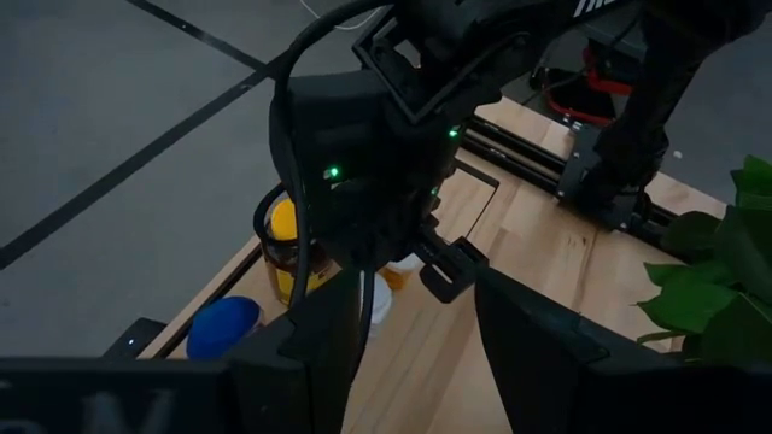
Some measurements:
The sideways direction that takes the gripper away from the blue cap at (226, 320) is right.
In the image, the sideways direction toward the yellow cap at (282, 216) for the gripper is left.
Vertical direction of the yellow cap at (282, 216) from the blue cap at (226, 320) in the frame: up
